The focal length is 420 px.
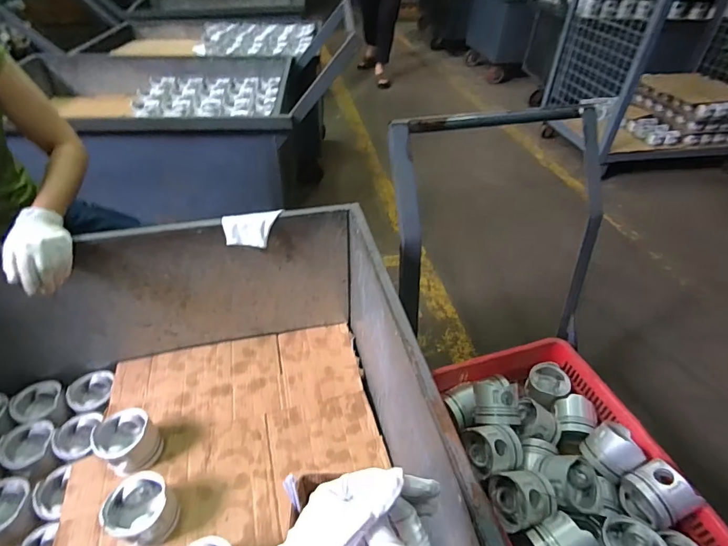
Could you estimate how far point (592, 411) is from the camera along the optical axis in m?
1.058

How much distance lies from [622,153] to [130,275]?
2.662 m

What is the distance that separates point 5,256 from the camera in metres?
0.760

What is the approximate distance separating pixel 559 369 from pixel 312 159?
62.23 inches

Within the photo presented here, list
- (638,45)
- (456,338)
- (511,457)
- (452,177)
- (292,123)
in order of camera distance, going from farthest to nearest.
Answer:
1. (452,177)
2. (638,45)
3. (456,338)
4. (292,123)
5. (511,457)

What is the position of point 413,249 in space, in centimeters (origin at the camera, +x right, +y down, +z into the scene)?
(10.8, -5.2, 92.3)

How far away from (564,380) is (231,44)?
206.1cm

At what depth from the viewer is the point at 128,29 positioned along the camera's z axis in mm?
2311

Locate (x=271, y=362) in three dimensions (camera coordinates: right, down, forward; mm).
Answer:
(-233, 226, 1062)

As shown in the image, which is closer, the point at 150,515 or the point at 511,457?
the point at 150,515

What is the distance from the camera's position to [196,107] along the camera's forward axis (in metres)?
1.644

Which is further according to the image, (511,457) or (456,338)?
(456,338)

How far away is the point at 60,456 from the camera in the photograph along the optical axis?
2.989 feet

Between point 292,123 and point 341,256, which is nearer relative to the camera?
point 341,256

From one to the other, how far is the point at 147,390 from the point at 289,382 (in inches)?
13.31

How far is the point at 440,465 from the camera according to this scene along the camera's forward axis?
55.6cm

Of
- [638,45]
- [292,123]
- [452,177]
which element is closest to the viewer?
[292,123]

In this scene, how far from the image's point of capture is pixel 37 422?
950 mm

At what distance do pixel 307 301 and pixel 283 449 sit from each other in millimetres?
366

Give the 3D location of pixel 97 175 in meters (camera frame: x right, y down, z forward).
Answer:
(-0.870, -0.319, 1.374)

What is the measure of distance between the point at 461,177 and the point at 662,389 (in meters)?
1.504

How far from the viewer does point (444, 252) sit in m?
2.210

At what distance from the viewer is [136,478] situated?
2.545 feet
